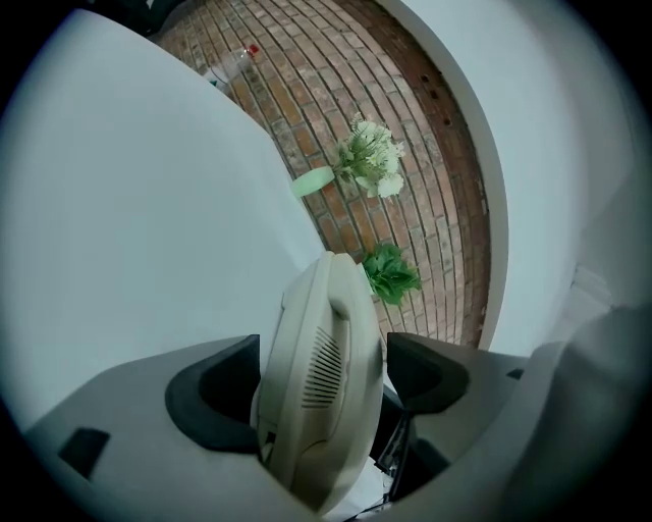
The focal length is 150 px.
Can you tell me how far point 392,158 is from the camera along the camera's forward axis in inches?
11.64

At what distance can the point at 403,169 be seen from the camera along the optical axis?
0.45m

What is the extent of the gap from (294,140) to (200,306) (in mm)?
558

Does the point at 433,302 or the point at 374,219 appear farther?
the point at 433,302

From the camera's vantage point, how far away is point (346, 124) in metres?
0.41

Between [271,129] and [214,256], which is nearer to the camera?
[214,256]

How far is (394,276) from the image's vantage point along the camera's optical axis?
1.485 feet

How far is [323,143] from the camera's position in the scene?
0.43 m

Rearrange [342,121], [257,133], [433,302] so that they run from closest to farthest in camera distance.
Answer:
[257,133] → [342,121] → [433,302]

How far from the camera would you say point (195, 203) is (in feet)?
0.32

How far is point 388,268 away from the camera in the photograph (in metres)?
0.43

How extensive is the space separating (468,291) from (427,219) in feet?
1.54

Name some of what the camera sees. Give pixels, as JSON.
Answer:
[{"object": "telephone", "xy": [318, 393]}]

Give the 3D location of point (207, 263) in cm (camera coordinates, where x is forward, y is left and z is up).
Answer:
(9.6, 8.6, -0.2)

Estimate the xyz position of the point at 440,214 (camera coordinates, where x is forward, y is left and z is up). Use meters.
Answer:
(0.498, -0.440, 0.176)

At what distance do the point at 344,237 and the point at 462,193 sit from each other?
507 mm

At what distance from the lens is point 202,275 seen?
0.290ft

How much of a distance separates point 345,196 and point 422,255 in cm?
38.0
